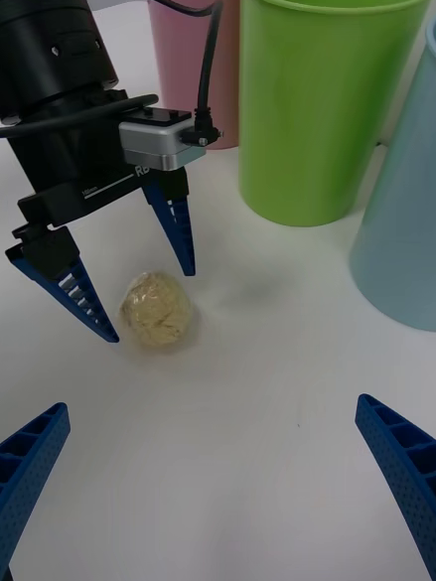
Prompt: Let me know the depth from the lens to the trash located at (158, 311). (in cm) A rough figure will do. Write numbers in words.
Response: Thirty-four centimetres.

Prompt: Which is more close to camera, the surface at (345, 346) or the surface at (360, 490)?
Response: The surface at (360, 490).

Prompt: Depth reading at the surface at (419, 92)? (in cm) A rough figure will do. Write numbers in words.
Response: Twenty-six centimetres.

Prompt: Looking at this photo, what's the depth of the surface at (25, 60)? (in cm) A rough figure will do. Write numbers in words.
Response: Nineteen centimetres.

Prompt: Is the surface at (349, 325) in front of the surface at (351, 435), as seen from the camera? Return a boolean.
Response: False

